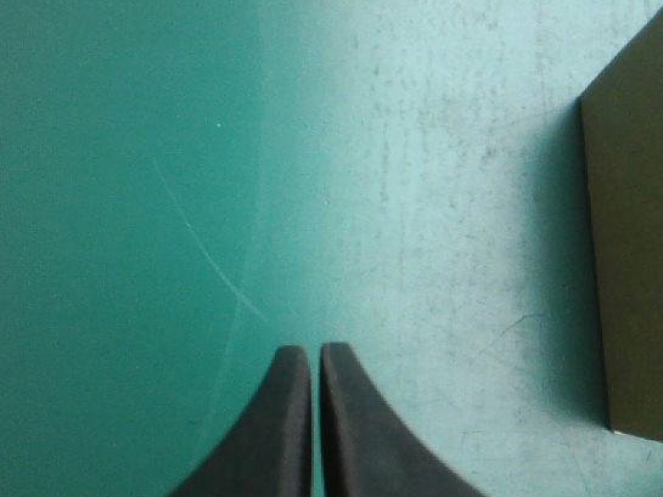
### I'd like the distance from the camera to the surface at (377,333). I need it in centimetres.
31.1

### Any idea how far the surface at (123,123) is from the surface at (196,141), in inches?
1.7

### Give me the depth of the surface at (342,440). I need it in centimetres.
8.3

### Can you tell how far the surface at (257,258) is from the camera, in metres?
0.317

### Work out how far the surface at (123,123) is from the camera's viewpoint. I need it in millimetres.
331

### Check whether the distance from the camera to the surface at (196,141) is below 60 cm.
Yes

